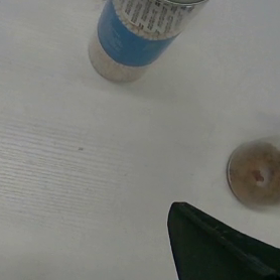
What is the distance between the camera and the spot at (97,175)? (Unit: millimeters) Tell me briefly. The spot at (97,175) has a depth from the camera of 339mm.
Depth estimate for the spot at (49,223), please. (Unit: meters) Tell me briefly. The distance from the camera to the spot at (49,223) is 0.319m.
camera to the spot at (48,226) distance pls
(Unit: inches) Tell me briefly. The distance between the lens and the spot at (48,226) is 12.5in.
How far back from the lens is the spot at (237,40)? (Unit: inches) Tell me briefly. Measured from the camera, the spot at (237,40) is 16.0in away.
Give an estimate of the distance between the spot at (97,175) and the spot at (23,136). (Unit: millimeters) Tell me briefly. The spot at (97,175) and the spot at (23,136) are 72mm apart.
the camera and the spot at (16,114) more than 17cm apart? Yes
